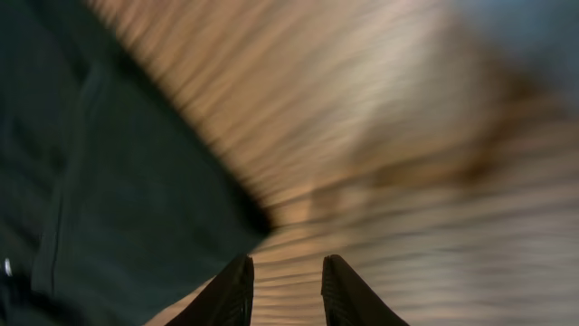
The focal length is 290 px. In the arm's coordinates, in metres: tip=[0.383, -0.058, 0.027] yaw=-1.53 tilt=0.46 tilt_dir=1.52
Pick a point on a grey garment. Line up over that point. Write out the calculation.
Grey garment: at (529, 26)
Where the gripper would land: (324, 215)
Gap right in the picture ≈ 0.052 m
Gap up in the picture ≈ 0.072 m
Picture right, in the arm's axes = (cos(yaw), sin(yaw)) = (cos(-1.53), sin(-1.53)) = (0.041, -0.999)
Picture up, in the arm's axes = (-sin(yaw), cos(yaw)) = (0.999, 0.041)
Move = gap right × picture right + gap up × picture up = 0.052 × (0.041, -0.999) + 0.072 × (0.999, 0.041) = (0.074, -0.049) m
Goal = tip + move = (0.383, -0.058) + (0.074, -0.049) = (0.457, -0.107) m
Distance to move = √(0.074² + (-0.049)²) = 0.089 m
Lined up already (within 0.02 m)? 0.089 ≥ 0.02, so no
